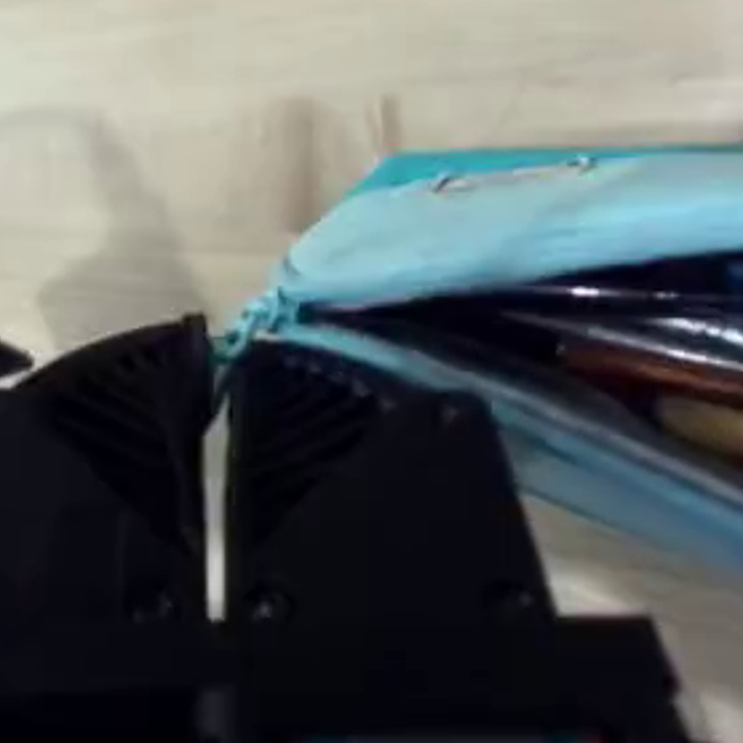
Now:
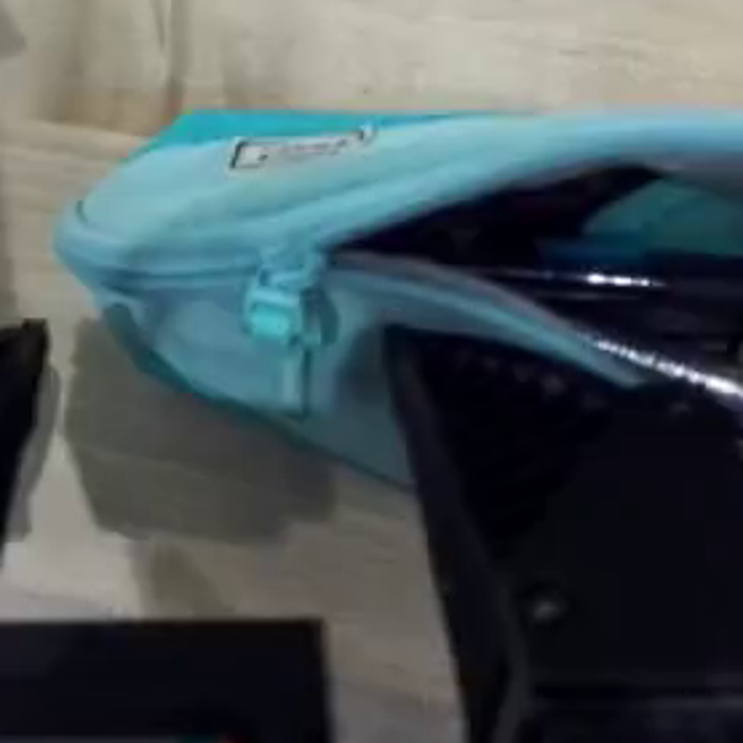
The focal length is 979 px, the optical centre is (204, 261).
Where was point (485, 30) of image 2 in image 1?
[683, 91]
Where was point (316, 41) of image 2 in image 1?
[517, 127]
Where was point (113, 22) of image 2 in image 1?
[336, 139]
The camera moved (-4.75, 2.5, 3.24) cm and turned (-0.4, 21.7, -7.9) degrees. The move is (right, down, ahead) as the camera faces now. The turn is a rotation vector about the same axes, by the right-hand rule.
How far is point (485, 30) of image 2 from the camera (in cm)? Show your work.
Match in image 1: (683, 91)
Lens distortion: small
Without the rotation = (683, 91) rotated by (0.4, -21.7, 7.9) degrees = (297, 138)
Disparity in x = 297 − 485 = -188 px
Pixels from centre = 297 − 204 = 93 px
Depth = (focal length × move right − pixels from centre × move ahead) ÷ disparity = (979 × (-4.75) − 93 × 3.24) ÷ (-188) = (-4650.25 − 301.32) ÷ (-188) = -4951.57 ÷ (-188) = 26.3 cm
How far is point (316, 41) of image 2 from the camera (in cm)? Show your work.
Match in image 1: (517, 127)
Lens distortion: small
Without the rotation = (517, 127) rotated by (0.4, -21.7, 7.9) degrees = (152, 144)
Disparity in x = 152 − 316 = -164 px
Pixels from centre = 152 − 204 = -52 px
Depth = (focal length × move right − pixels from centre × move ahead) ÷ disparity = (979 × (-4.75) − (-52) × 3.24) ÷ (-164) = (-4650.25 − (-168.48)) ÷ (-164) = -4481.77 ÷ (-164) = 27.3 cm
